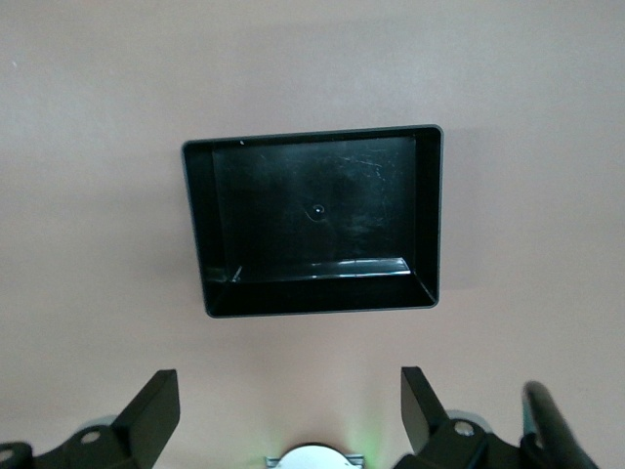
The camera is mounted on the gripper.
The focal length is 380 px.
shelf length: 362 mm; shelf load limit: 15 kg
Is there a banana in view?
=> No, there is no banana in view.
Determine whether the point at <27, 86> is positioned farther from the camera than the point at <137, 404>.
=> Yes.
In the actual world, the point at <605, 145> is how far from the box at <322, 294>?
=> ~46.5 cm
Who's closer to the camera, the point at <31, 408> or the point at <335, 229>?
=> That's the point at <335, 229>.
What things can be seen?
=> A black rectangular tray, a pale surface, dark gripper fingers and a white rounded part at the bottom edge are in view.
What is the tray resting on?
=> The tray is on a plain, pale surface.
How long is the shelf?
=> The shelf is 362 mm long.
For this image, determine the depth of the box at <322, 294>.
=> 56.0 cm or so.
